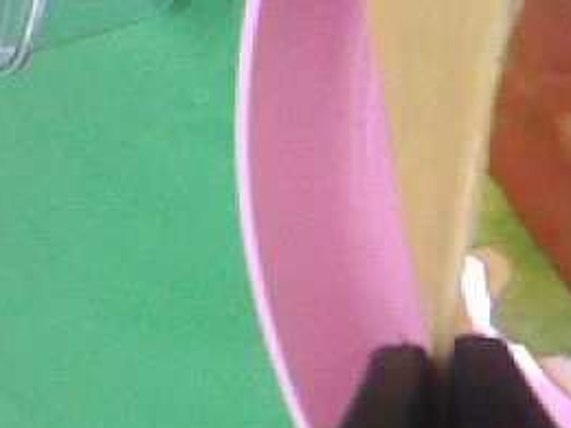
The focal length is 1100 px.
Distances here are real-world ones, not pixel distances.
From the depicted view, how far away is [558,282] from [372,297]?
5.1 centimetres

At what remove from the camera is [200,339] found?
277 mm

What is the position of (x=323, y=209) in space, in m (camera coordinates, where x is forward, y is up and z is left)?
(0.212, 0.001, -0.007)

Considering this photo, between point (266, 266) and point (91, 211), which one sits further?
point (91, 211)

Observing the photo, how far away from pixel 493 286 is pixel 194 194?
10.2 cm

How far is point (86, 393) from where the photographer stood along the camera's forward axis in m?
0.312

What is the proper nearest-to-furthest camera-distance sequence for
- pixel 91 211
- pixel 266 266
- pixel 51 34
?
pixel 266 266
pixel 51 34
pixel 91 211

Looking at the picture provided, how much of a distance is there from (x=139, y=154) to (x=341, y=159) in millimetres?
82

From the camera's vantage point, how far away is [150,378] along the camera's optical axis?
0.963 ft

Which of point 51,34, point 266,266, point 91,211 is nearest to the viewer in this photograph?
point 266,266

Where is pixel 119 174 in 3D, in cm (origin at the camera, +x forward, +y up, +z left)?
(28.3, 1.0, 4.1)

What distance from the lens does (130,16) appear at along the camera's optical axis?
0.265 m

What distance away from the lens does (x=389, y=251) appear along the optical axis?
0.215 meters

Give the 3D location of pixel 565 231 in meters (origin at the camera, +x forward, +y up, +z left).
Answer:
(0.165, -0.003, -0.043)

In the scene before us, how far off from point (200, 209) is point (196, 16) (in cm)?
4.6

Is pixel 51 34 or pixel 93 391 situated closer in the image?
pixel 51 34

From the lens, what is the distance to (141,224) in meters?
0.282

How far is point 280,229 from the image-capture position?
0.688 ft

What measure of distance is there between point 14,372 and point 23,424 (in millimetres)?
16

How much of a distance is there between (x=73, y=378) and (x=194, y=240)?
0.068 meters

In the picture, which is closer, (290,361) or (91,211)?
(290,361)

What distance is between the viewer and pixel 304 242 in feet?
0.694

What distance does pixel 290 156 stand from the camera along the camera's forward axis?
208 millimetres
